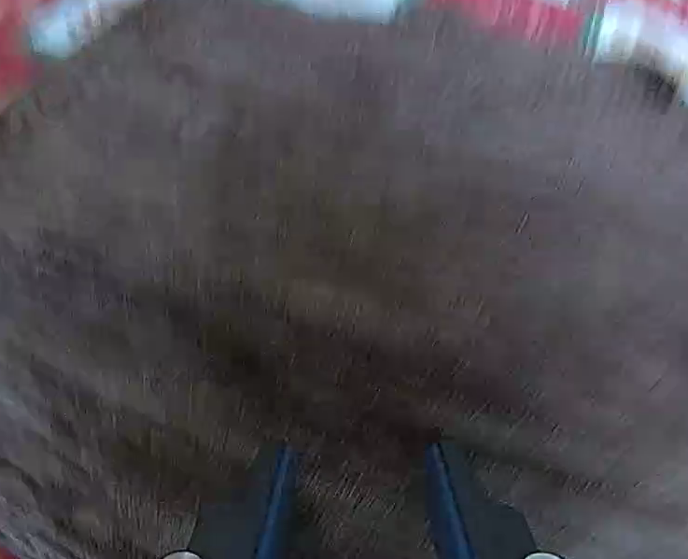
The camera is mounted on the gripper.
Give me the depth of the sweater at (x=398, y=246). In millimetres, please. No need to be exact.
167 mm

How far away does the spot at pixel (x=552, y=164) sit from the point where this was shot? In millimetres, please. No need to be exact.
185 mm

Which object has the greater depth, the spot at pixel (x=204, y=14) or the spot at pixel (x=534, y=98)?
the spot at pixel (x=204, y=14)

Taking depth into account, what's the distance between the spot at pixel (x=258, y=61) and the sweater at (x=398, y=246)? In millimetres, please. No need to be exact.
116 mm

